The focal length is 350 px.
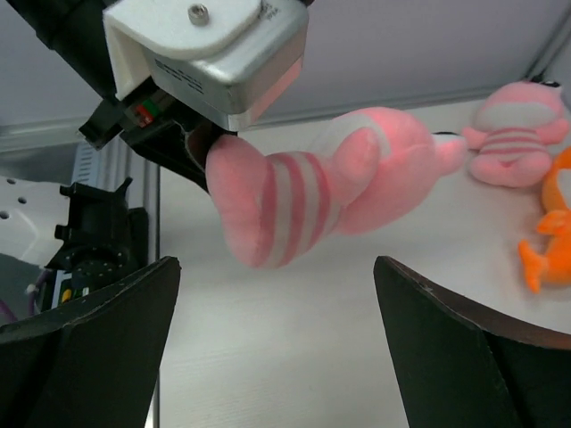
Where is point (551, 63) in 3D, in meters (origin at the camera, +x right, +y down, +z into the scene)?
(0.501, -0.288, 0.650)

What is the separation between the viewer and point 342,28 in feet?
1.78

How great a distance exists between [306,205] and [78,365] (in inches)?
5.83

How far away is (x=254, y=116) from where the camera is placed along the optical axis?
11.7 cm

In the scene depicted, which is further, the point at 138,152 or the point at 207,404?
the point at 207,404

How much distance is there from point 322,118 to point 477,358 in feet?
1.91

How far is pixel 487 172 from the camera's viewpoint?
49.6cm

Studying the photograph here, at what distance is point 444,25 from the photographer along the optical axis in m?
0.57

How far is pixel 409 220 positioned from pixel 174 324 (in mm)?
340

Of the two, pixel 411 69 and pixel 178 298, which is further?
pixel 411 69

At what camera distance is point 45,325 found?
77 mm

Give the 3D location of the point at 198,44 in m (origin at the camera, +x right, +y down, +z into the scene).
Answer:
(-0.024, -0.049, 0.097)

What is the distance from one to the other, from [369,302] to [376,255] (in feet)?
0.22

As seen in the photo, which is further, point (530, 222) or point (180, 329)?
point (530, 222)

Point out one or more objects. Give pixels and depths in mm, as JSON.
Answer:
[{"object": "plush", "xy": [303, 201], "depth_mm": 205}]

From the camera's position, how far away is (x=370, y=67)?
2.002ft

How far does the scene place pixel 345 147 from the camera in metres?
0.21

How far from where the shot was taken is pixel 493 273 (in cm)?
45.0
